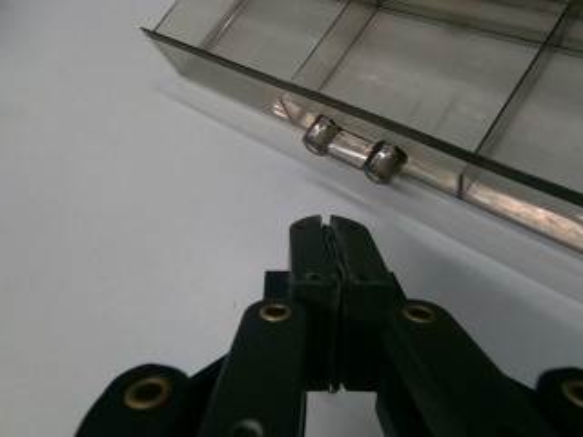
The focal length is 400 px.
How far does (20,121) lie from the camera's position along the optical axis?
0.232m

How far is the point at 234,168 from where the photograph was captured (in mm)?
165

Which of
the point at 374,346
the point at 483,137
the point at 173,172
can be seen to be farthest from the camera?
the point at 173,172

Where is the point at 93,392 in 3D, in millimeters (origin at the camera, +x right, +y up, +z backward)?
(-73, -65, -144)

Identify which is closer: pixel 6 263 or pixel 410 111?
pixel 410 111

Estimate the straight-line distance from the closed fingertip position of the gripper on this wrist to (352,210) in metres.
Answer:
0.033

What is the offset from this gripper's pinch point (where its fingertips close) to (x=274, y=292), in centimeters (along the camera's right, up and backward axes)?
(-1.0, -0.9, 2.8)

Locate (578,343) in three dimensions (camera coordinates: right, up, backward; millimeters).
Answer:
(75, -33, -104)

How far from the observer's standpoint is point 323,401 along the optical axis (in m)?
0.114

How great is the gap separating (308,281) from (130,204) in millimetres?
127

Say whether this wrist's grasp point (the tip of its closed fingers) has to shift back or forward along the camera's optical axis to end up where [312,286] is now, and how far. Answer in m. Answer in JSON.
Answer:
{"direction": "back", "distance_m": 0.037}

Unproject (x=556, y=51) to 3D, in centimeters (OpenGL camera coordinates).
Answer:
(9.2, 5.8, -13.8)

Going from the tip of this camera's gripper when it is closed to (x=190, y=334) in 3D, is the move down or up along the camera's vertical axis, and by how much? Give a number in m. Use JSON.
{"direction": "down", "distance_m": 0.035}

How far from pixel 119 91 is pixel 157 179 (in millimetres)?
70

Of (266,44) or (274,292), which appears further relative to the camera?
(266,44)

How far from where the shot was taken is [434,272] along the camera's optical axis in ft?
0.402

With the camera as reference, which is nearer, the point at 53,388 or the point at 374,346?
the point at 374,346

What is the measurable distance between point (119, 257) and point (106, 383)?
0.050 meters

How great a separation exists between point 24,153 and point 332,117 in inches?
7.22

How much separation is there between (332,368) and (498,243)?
7.1 cm

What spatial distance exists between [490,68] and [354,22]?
0.063 meters

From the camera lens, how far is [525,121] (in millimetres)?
132

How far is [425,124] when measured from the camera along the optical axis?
5.66 inches

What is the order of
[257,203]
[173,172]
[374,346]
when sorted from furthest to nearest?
[173,172]
[257,203]
[374,346]

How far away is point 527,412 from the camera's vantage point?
48mm

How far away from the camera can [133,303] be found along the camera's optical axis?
15.4 centimetres

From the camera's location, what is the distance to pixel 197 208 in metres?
0.163
